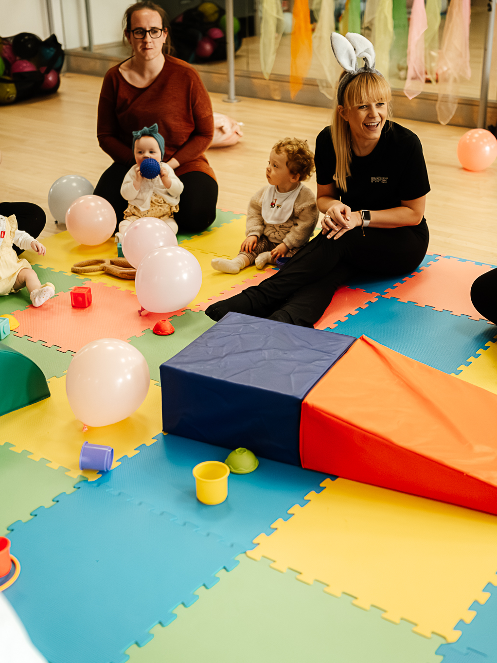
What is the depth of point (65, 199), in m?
4.238
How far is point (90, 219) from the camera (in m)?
3.881
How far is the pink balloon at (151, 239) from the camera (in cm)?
356.4
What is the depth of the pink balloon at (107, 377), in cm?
242.8
